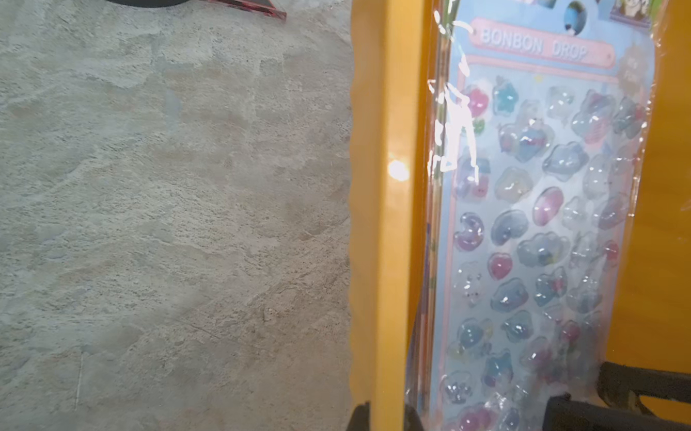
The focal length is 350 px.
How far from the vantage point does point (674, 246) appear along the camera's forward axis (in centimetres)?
14.7

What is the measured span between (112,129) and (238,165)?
0.228ft

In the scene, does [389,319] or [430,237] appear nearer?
[389,319]

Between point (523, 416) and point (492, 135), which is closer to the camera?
point (492, 135)

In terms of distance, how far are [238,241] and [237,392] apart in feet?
0.253

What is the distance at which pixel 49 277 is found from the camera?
0.608 feet

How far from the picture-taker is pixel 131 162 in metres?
0.219

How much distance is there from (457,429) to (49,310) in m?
0.191

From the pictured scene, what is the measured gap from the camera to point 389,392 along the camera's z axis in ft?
0.220

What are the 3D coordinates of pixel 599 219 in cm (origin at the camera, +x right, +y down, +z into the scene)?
(11.7, 0.2, 14.5)

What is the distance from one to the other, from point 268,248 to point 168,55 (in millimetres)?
146

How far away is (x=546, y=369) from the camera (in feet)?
0.482

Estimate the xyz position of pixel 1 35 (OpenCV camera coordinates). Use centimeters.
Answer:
(-19.4, -9.7, 22.8)

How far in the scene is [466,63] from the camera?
0.360 feet

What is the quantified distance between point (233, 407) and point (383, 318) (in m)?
0.149

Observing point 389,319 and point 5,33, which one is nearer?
point 389,319

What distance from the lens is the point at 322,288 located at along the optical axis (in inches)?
8.63

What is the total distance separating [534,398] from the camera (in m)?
0.147

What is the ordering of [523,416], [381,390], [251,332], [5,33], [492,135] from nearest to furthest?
[381,390] < [492,135] < [523,416] < [251,332] < [5,33]

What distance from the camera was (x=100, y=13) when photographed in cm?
25.5

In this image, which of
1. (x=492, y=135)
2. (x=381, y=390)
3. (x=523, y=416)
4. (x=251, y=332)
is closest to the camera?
(x=381, y=390)

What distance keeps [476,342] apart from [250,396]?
11.9 cm

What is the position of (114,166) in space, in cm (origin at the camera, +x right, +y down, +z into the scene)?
(-12.8, -2.6, 21.5)
